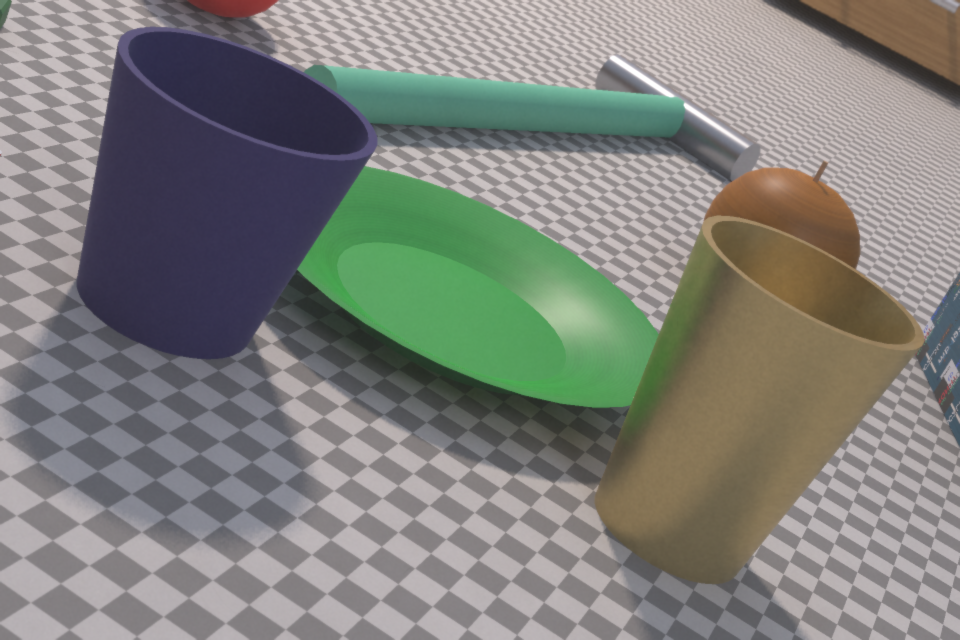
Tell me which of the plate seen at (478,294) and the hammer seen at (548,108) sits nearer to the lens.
the plate
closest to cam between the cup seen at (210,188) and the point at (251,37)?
the cup seen at (210,188)
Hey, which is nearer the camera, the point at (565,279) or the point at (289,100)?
the point at (289,100)
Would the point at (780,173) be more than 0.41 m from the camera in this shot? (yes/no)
yes
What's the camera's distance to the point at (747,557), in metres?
approx. 0.487 m
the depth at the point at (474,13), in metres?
approx. 1.018 m
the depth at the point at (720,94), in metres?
approx. 1.126 m
